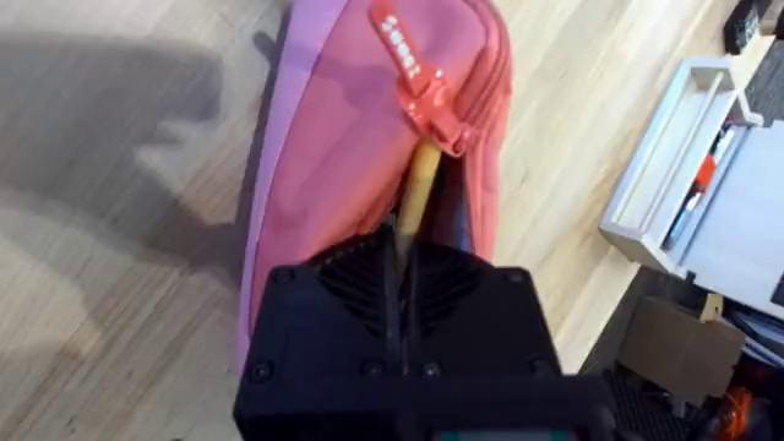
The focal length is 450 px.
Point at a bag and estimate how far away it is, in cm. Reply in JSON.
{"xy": [341, 132], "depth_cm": 17.2}
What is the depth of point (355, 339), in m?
0.139
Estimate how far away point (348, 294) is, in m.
0.158
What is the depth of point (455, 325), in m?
0.142
